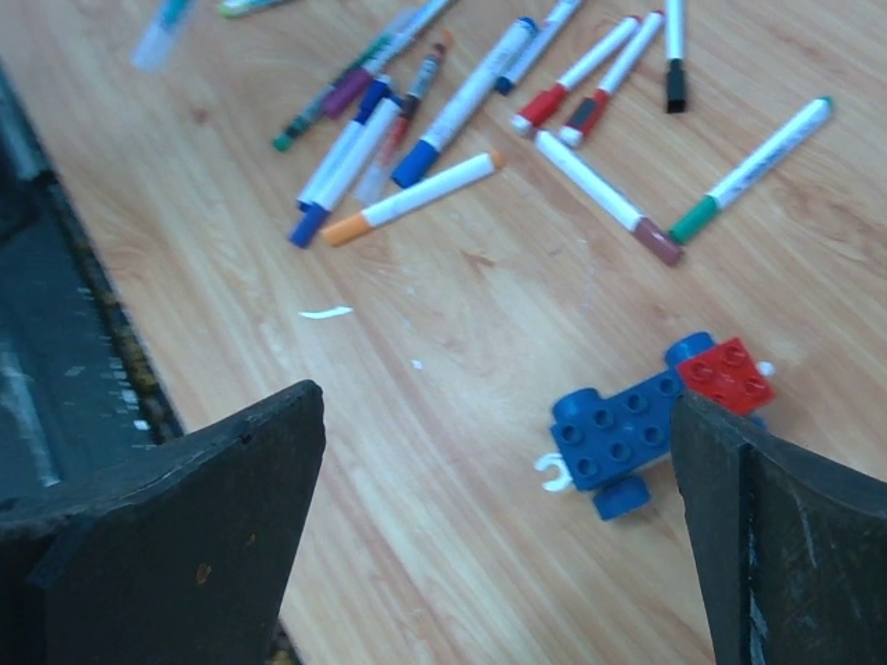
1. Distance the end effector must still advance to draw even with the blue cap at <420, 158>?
0.241 m.
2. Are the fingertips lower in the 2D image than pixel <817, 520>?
No.
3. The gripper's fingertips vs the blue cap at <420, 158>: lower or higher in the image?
Lower.
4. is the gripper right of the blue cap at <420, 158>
Yes.
